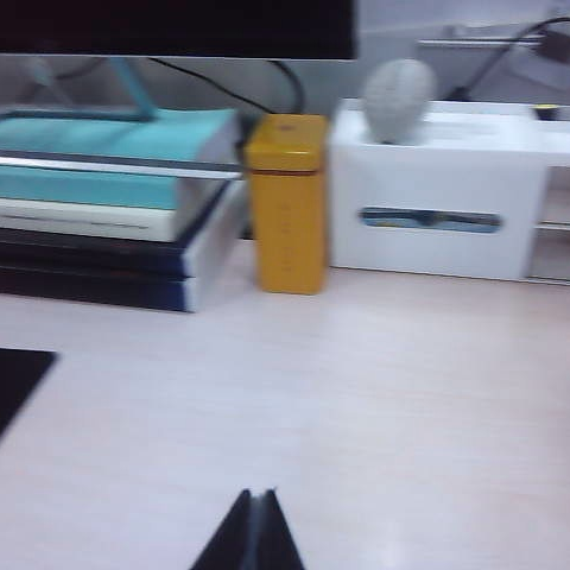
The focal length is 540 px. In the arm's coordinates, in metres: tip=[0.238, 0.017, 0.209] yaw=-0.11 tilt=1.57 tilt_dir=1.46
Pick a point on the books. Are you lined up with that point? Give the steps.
Books: at (62, 202)
Where the gripper would land if lowered vertically: below the picture
Gap right in the picture ≈ -0.217 m
Gap up in the picture ≈ 0.377 m
Picture right, in the arm's axes = (cos(yaw), sin(yaw)) = (cos(-0.11), sin(-0.11)) = (0.994, -0.110)
Picture up, in the arm's axes = (-sin(yaw), cos(yaw)) = (0.110, 0.994)
Move = gap right × picture right + gap up × picture up = -0.217 × (0.994, -0.110) + 0.377 × (0.110, 0.994) = (-0.174, 0.399) m
New position = tip + move = (0.238, 0.017) + (-0.174, 0.399) = (0.064, 0.416) m
Distance to move = √((-0.174)² + 0.399²) = 0.435 m
Lined up (within 0.02 m)? 0.435 ≥ 0.02, so no
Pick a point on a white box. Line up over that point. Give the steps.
White box: at (479, 196)
Where the gripper would land if lowered vertically: below the picture
Gap right in the picture ≈ 0.140 m
Gap up in the picture ≈ 0.355 m
Picture right, in the arm's axes = (cos(yaw), sin(yaw)) = (cos(-0.11), sin(-0.11)) = (0.994, -0.110)
Picture up, in the arm's axes = (-sin(yaw), cos(yaw)) = (0.110, 0.994)
Move = gap right × picture right + gap up × picture up = 0.140 × (0.994, -0.110) + 0.355 × (0.110, 0.994) = (0.178, 0.337) m
New position = tip + move = (0.238, 0.017) + (0.178, 0.337) = (0.416, 0.354) m
Distance to move = √(0.178² + 0.337²) = 0.381 m
Lined up to begin with (within 0.02 m)? 0.381 ≥ 0.02, so no
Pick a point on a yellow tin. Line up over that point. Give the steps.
Yellow tin: at (285, 202)
Where the gripper would land if lowered vertically: below the picture
Gap right in the picture ≈ -0.018 m
Gap up in the picture ≈ 0.336 m
Picture right, in the arm's axes = (cos(yaw), sin(yaw)) = (cos(-0.11), sin(-0.11)) = (0.994, -0.110)
Picture up, in the arm's axes = (-sin(yaw), cos(yaw)) = (0.110, 0.994)
Move = gap right × picture right + gap up × picture up = -0.018 × (0.994, -0.110) + 0.336 × (0.110, 0.994) = (0.019, 0.336) m
New position = tip + move = (0.238, 0.017) + (0.019, 0.336) = (0.257, 0.353) m
Distance to move = √(0.019² + 0.336²) = 0.337 m
Lined up to begin with (within 0.02 m)? 0.337 ≥ 0.02, so no
